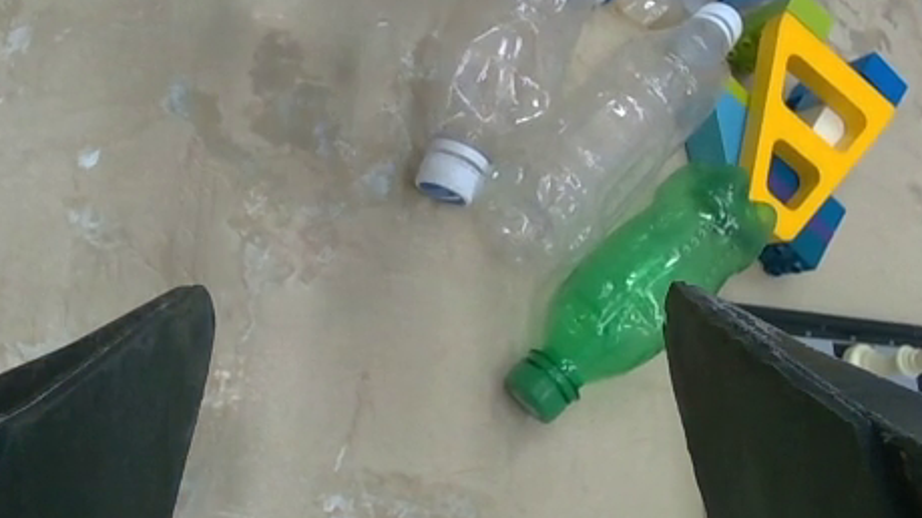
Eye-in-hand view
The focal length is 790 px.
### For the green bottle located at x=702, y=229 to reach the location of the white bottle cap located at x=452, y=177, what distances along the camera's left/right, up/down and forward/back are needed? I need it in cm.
12.3 left, 2.5 up, 1.9 back

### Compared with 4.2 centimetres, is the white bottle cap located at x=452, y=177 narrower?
yes

